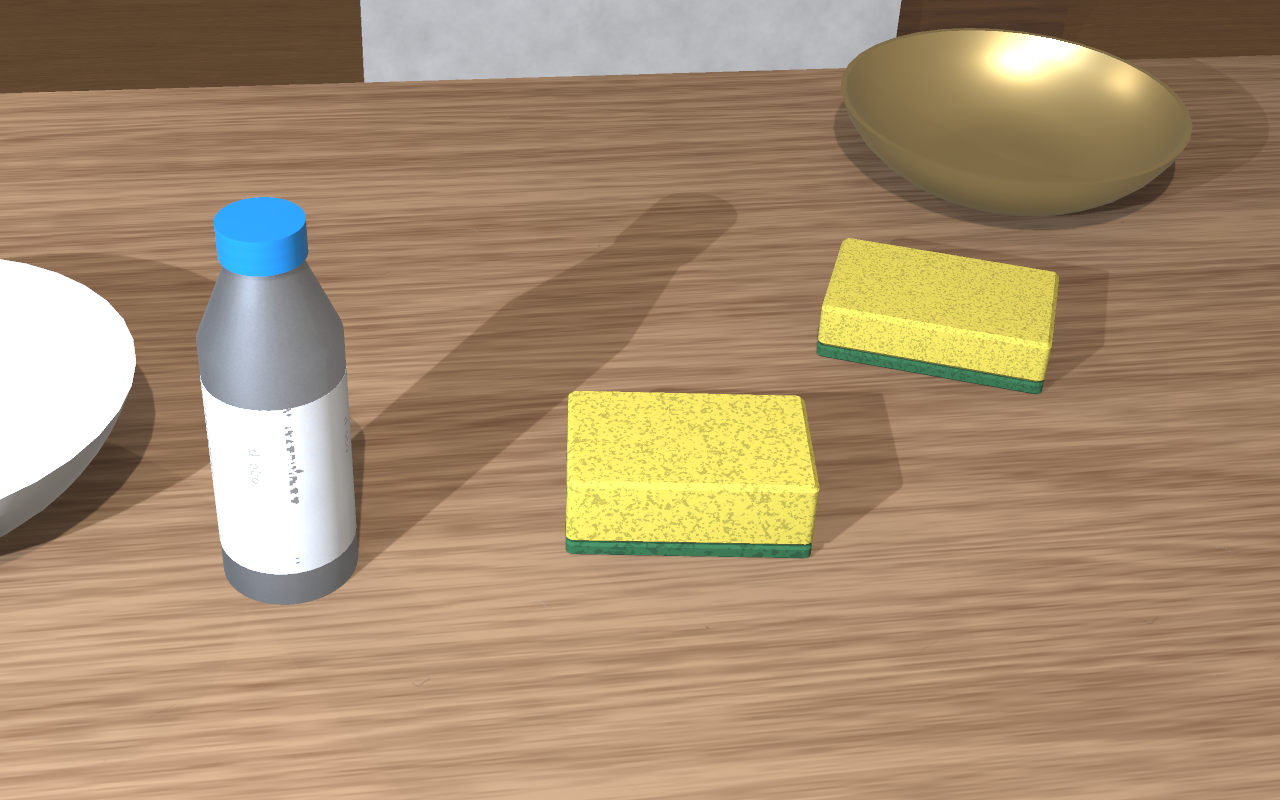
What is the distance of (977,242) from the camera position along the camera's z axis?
0.89 metres

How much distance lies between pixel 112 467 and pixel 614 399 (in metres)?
0.20

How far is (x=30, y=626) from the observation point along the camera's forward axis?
63.4 cm

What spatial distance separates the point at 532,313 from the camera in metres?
0.82

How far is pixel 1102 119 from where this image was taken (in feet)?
3.18

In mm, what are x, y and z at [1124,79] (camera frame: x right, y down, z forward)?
(266, -176, 968)

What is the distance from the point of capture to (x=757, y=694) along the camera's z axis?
0.62 meters

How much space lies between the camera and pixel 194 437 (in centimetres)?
72.9

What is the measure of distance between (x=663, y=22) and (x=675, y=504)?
5.327ft

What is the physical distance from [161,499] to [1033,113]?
54.1cm

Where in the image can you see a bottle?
[276,410]

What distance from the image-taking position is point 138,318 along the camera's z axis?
2.618 feet

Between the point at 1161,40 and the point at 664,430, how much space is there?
2134 mm

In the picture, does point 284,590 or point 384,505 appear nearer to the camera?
point 284,590

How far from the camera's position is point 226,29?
2486 millimetres

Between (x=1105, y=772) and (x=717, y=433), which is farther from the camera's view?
(x=717, y=433)

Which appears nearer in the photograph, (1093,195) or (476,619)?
(476,619)

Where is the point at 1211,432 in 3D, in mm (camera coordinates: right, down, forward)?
(248, 14, 765)
